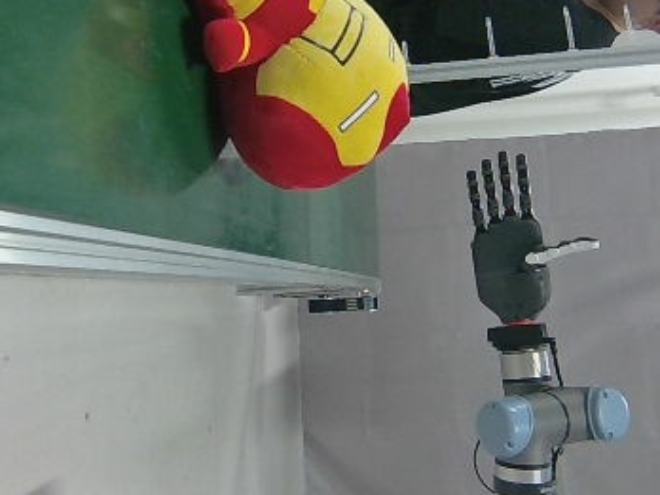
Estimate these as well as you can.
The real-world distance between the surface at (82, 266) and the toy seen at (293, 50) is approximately 22.7 cm.
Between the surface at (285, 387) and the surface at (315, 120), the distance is 112.6 cm.
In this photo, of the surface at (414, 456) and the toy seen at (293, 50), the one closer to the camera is the toy seen at (293, 50).
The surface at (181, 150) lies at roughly 47.8 cm from the camera.
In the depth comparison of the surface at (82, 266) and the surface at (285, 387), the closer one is the surface at (82, 266).
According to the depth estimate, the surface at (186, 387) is 107.1 cm from the camera.
